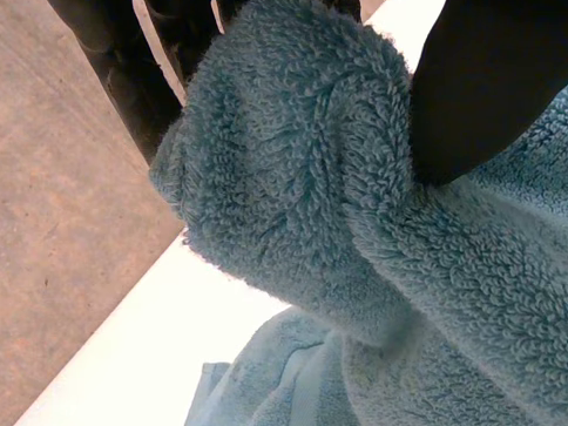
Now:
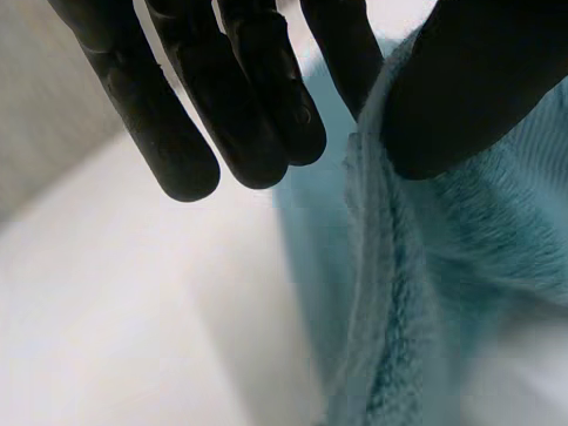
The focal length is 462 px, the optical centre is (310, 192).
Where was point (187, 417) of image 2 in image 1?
out of view
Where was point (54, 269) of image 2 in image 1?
out of view
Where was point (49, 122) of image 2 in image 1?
out of view
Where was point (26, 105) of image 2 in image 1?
out of view
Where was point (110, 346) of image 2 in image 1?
out of view
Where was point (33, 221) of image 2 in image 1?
out of view
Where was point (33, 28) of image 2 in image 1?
out of view
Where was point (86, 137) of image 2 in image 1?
[4, 407]
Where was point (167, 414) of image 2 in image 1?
out of view
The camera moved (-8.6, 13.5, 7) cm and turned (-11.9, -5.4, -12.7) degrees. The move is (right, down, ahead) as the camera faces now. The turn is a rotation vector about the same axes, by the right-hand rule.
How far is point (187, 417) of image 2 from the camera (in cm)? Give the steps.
Same point in image 1: out of view, so can't triangulate
Depth ≈ 23.7 cm
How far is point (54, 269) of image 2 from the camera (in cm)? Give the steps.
Same point in image 1: out of view, so can't triangulate
Depth ≈ 43.9 cm
